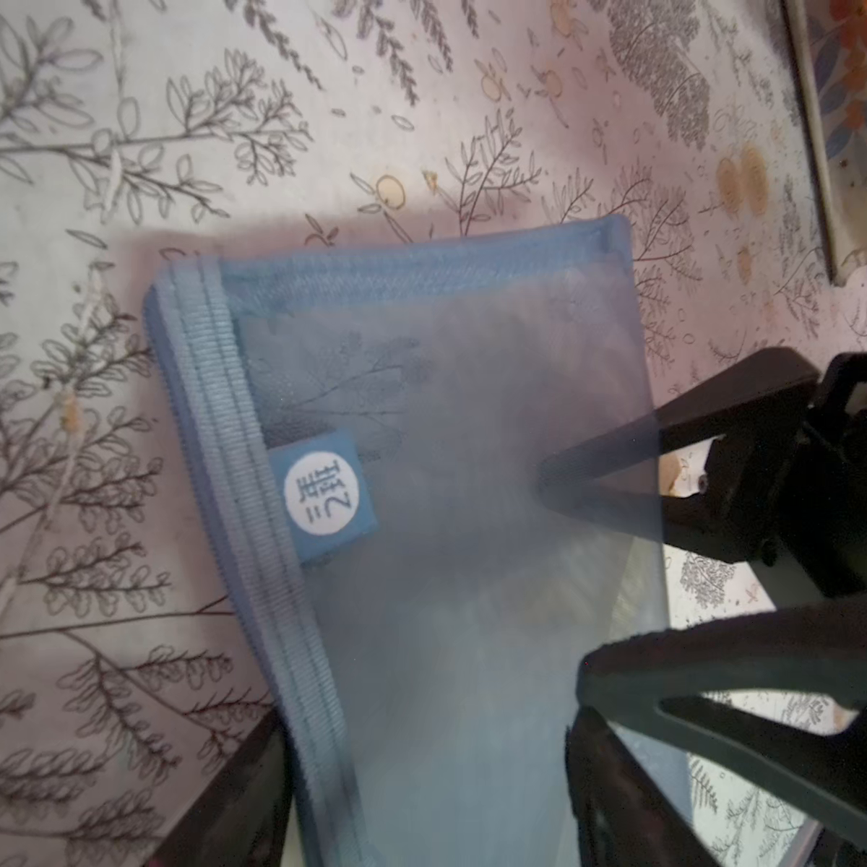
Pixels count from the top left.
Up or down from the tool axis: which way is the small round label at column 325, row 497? up
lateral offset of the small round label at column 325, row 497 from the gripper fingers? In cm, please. 2.4 left
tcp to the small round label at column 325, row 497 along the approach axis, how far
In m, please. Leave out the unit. 0.026
